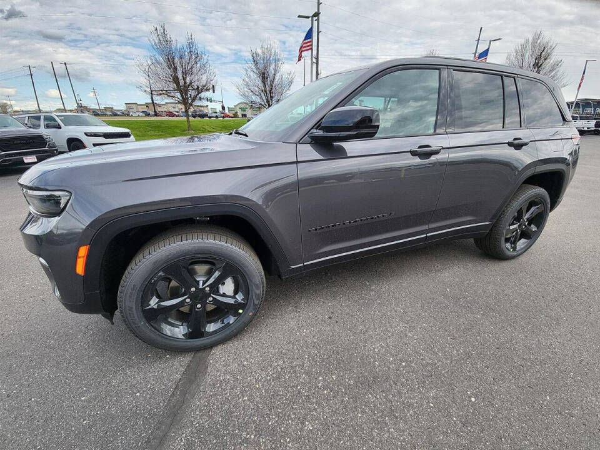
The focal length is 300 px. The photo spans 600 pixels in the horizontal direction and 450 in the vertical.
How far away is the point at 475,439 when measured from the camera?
138 centimetres

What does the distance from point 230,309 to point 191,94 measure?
2016 cm

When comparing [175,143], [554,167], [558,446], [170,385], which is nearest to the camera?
[558,446]

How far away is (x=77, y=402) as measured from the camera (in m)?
1.57

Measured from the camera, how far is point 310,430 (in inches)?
56.2

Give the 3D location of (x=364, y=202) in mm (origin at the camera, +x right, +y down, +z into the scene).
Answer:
(445, -153, 2066)

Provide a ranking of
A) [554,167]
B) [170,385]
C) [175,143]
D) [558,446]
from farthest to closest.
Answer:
1. [554,167]
2. [175,143]
3. [170,385]
4. [558,446]

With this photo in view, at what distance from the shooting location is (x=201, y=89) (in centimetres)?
1912

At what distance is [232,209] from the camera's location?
5.59ft

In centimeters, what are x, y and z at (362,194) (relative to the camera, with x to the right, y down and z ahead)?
(42, -21, 203)

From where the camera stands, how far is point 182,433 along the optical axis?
142 centimetres

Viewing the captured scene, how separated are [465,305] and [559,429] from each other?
100 centimetres

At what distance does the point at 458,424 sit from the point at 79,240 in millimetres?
2067

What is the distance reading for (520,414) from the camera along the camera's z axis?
4.87 feet

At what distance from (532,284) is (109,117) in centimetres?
4771

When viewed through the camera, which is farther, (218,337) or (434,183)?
(434,183)

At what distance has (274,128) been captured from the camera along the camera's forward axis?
2178 mm

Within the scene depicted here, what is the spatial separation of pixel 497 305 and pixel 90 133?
1094 cm

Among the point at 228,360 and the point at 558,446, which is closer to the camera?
the point at 558,446

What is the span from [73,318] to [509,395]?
2.87 metres

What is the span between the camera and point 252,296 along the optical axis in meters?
1.96

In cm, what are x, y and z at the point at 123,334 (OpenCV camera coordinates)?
(-122, 75, 207)

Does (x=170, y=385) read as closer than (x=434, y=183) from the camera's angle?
Yes
